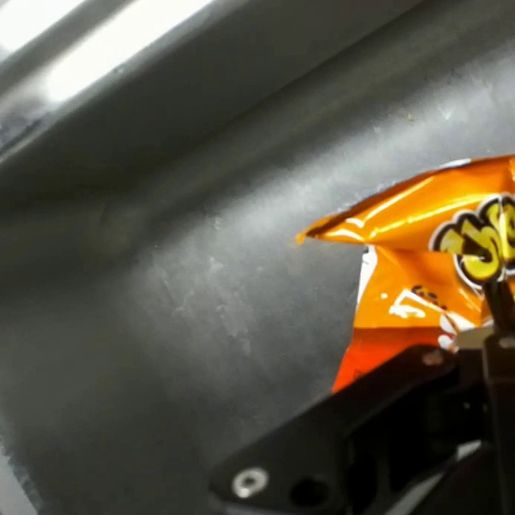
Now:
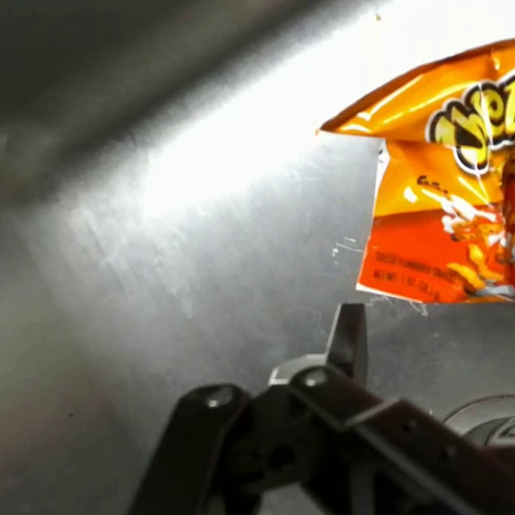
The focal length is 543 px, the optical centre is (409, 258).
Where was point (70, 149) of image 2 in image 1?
[149, 218]
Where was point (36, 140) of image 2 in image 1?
[123, 212]
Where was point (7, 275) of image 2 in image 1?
[103, 326]
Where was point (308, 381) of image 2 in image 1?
on the gripper
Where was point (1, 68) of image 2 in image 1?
[116, 166]
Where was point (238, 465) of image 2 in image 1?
on the gripper
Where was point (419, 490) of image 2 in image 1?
on the gripper
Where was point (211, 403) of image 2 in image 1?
on the gripper
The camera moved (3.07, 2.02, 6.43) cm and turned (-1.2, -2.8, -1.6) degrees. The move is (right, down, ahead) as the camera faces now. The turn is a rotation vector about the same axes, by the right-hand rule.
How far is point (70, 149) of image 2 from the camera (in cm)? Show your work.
Match in image 1: (149, 218)
Lens distortion: small
Without the rotation = (149, 218) rotated by (1.2, 2.8, 1.6) degrees = (182, 201)
Shift in x = 182 - 70 = 112 px
Pixels from centre = 182 - 409 = -227 px
Depth = (focal length · move right - pixels from centre · move ahead) / shift = (543 · 3.07 - (-227) · 6.43) / 112 = (1667.01 - (-1459.61)) / 112 = 3126.62 / 112 = 27.9 cm
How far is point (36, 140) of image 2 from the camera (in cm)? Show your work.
Match in image 1: (123, 212)
Lens distortion: small
Without the rotation = (123, 212) rotated by (1.2, 2.8, 1.6) degrees = (157, 194)
Shift in x = 157 - 36 = 121 px
Pixels from centre = 157 - 409 = -252 px
Depth = (focal length · move right - pixels from centre · move ahead) / shift = (543 · 3.07 - (-252) · 6.43) / 121 = (1667.01 - (-1620.36)) / 121 = 3287.37 / 121 = 27.2 cm
